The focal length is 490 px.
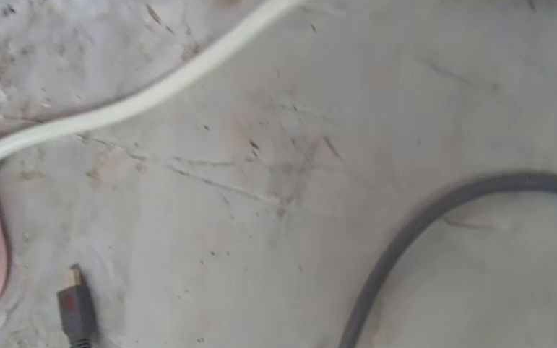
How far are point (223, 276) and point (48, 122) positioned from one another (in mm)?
93

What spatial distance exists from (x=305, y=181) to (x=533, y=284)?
80 millimetres

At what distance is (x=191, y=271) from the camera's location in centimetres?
18.6

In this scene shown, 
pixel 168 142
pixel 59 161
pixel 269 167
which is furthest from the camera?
pixel 59 161

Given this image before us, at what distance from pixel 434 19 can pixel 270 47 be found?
0.188ft

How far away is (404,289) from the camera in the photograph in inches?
5.92

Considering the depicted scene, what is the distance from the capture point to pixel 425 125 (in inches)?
6.10

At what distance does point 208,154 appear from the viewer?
0.19 m

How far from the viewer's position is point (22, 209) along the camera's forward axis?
22.7cm

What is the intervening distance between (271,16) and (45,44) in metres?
0.11

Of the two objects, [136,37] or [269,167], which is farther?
[136,37]

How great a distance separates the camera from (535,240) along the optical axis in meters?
0.14

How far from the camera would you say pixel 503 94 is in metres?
0.15

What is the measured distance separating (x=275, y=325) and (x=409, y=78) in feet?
0.29

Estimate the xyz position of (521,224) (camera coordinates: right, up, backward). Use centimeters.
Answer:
(7.3, -1.4, -13.8)

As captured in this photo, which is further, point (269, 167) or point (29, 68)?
point (29, 68)

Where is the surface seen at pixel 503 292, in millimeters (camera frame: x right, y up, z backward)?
(68, -33, -137)

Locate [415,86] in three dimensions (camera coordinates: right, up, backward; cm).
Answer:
(4.5, 2.5, -15.8)

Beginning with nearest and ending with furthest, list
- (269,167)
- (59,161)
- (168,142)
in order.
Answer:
(269,167) < (168,142) < (59,161)

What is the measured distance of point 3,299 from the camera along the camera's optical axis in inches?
8.90

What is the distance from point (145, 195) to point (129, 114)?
29 mm

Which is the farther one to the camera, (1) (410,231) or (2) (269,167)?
(2) (269,167)

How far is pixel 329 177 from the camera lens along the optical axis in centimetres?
16.7
